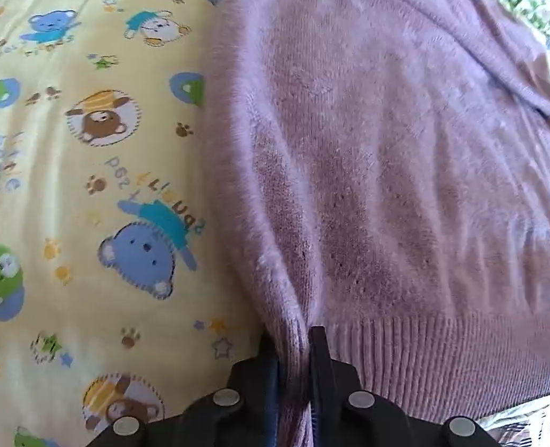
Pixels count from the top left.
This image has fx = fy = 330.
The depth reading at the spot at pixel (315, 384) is 8.4 cm.
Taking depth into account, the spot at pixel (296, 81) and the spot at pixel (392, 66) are 8.9 cm apart.
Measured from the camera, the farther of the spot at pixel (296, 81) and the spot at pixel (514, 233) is the spot at pixel (514, 233).
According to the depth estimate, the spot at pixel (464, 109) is 23.2 cm from the camera.
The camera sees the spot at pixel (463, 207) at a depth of 18.2 cm.
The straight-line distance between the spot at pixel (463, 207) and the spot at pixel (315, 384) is 15.6 cm.
